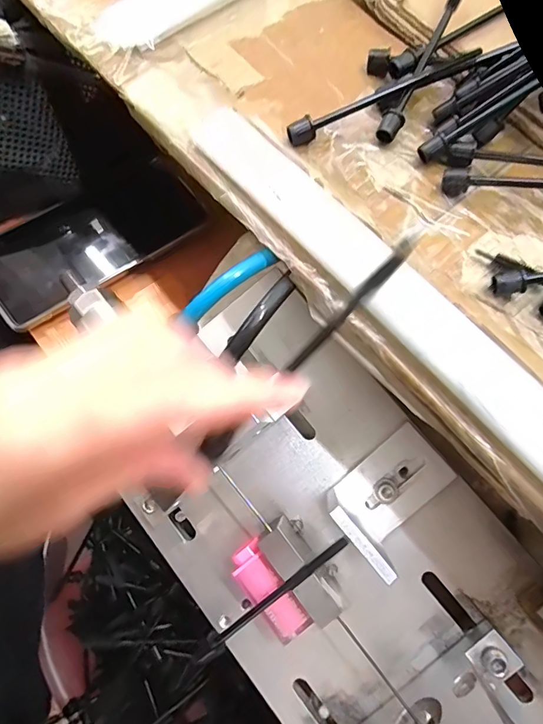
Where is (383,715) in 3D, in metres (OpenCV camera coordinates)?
(0.058, 0.181, 0.227)

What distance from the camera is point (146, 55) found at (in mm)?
229

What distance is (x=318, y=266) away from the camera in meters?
0.190

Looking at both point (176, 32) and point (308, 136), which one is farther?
point (176, 32)

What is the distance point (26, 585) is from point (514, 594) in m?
0.369

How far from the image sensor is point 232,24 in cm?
24.5

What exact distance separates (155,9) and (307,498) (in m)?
0.273

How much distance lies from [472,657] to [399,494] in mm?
82

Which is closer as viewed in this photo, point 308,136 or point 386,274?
point 386,274

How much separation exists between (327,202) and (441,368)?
3.35 inches

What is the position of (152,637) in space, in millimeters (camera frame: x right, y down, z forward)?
(-99, 229, 368)

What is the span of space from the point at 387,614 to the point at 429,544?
4.3 centimetres

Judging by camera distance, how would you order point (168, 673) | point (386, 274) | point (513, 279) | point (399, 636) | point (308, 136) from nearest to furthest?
point (386, 274) → point (513, 279) → point (308, 136) → point (399, 636) → point (168, 673)

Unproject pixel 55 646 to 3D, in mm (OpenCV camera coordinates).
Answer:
(-194, 254, 396)

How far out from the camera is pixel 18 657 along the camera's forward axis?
35.5 centimetres

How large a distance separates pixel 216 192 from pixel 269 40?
0.344 ft

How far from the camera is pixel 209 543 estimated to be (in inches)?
9.96

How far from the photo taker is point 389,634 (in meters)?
0.234

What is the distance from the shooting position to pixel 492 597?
9.06 inches

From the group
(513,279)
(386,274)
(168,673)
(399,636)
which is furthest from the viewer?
(168,673)

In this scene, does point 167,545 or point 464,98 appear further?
point 167,545

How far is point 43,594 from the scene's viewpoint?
1.243ft

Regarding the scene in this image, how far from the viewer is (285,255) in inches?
7.61
